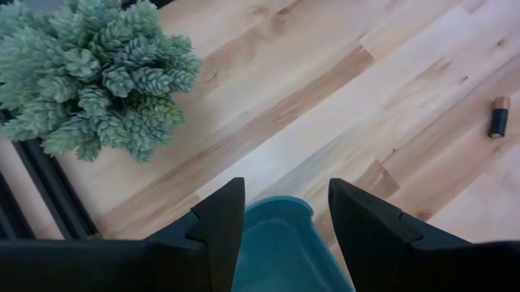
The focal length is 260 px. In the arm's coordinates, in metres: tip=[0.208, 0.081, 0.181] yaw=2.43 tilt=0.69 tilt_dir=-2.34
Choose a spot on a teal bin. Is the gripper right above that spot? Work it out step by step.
Teal bin: at (286, 264)
Where the gripper would land: (265, 223)
Error right in the picture ≈ 0.022 m
Error up in the picture ≈ -0.041 m
Picture right, in the arm's axes = (cos(yaw), sin(yaw)) = (cos(2.43), sin(2.43)) = (-0.757, 0.653)
Picture up, in the arm's axes = (-sin(yaw), cos(yaw)) = (-0.653, -0.757)
Move = error right × picture right + error up × picture up = 0.022 × (-0.757, 0.653) + (-0.041) × (-0.653, -0.757) = (0.010, 0.045) m
Target = tip + move = (0.208, 0.081) + (0.010, 0.045) = (0.218, 0.126) m
Distance to move = √(0.010² + 0.045²) = 0.046 m
Lined up (within 0.02 m)? 0.046 ≥ 0.02, so no
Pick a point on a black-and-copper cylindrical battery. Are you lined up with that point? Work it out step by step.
Black-and-copper cylindrical battery: at (502, 101)
Where the gripper would land: (265, 223)
Error right in the picture ≈ 0.282 m
Error up in the picture ≈ 0.137 m
Picture right, in the arm's axes = (cos(yaw), sin(yaw)) = (cos(2.43), sin(2.43)) = (-0.757, 0.653)
Picture up, in the arm's axes = (-sin(yaw), cos(yaw)) = (-0.653, -0.757)
Move = error right × picture right + error up × picture up = 0.282 × (-0.757, 0.653) + 0.137 × (-0.653, -0.757) = (-0.303, 0.080) m
Target = tip + move = (0.208, 0.081) + (-0.303, 0.080) = (-0.095, 0.161) m
Distance to move = √((-0.303)² + 0.080²) = 0.313 m
Lined up (within 0.02 m)? 0.313 ≥ 0.02, so no
